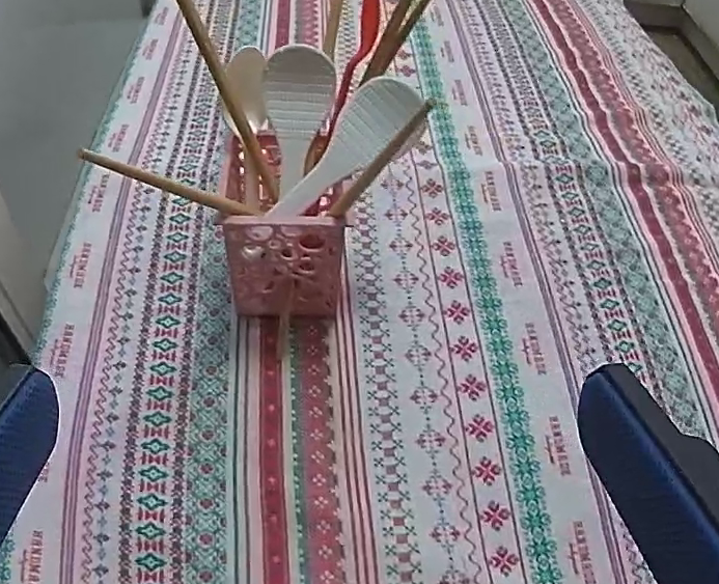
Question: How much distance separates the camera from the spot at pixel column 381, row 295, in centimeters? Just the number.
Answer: 44.1

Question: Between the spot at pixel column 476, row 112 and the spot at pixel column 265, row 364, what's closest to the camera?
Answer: spot at pixel column 265, row 364

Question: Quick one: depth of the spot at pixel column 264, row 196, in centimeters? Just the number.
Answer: 38.5

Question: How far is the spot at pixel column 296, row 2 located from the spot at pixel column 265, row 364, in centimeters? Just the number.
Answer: 46.1

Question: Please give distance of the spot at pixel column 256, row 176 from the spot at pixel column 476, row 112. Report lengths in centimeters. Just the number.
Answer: 27.7

